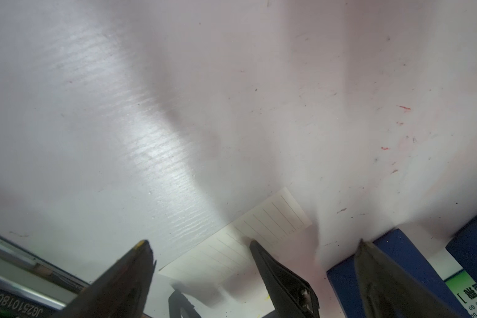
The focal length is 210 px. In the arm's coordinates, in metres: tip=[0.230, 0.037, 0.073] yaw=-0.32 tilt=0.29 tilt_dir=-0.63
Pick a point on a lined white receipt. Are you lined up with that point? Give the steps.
Lined white receipt: at (220, 256)
Where the gripper would land: (226, 162)
Offset right in the image ≈ -0.013 m
Offset up in the image ≈ -0.107 m
Image right, in the arm's axes = (cos(yaw), sin(yaw)) = (cos(-0.32), sin(-0.32)) = (0.949, -0.315)
Image up, in the arm's axes = (-sin(yaw), cos(yaw)) = (0.315, 0.949)
Move = offset right × image right + offset up × image up = -0.013 × (0.949, -0.315) + (-0.107) × (0.315, 0.949) = (-0.046, -0.097) m
Goal = tip + move = (0.230, 0.037) + (-0.046, -0.097) = (0.184, -0.060) m
Distance to move = √((-0.046)² + (-0.097)²) = 0.107 m
Lined up (within 0.02 m)? 0.107 ≥ 0.02, so no
